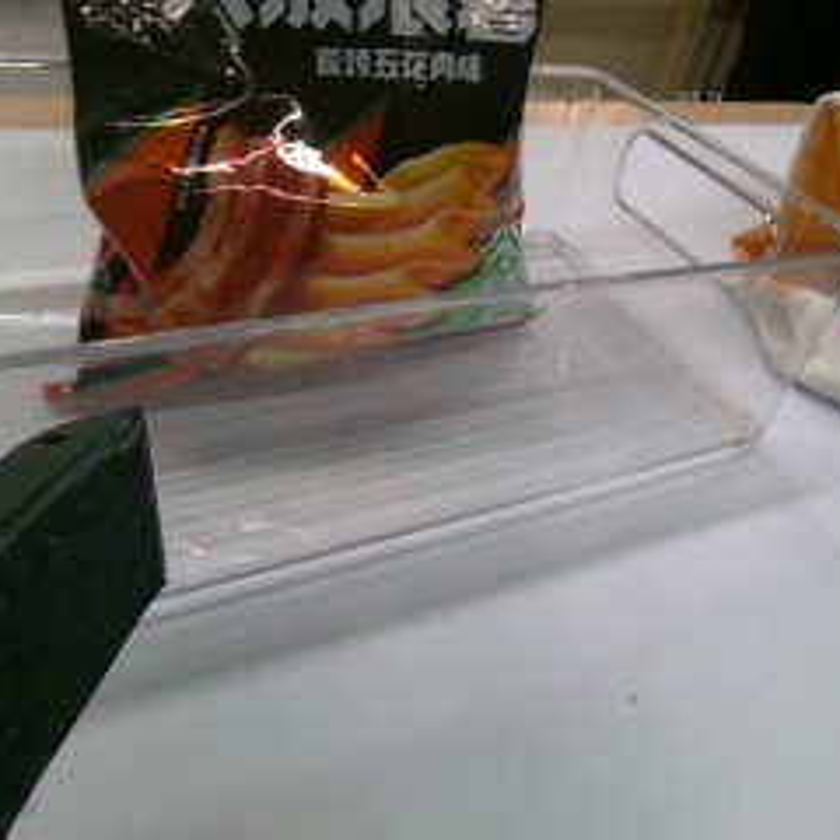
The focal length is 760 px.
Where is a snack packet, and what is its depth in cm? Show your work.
Pixel: (299, 127)
Edges: (85, 190), (519, 190)
Apparent size = 519 − 85 = 434 px
Actual size ≈ 12.9 cm
Depth = focal length × actual size ÷ apparent size = 760 × 12.9 ÷ 434 = 22.6 cm
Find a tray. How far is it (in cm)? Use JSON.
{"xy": [337, 456], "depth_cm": 23.8}
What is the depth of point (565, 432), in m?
0.262
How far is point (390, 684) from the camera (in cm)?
18.4
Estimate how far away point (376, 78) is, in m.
0.223
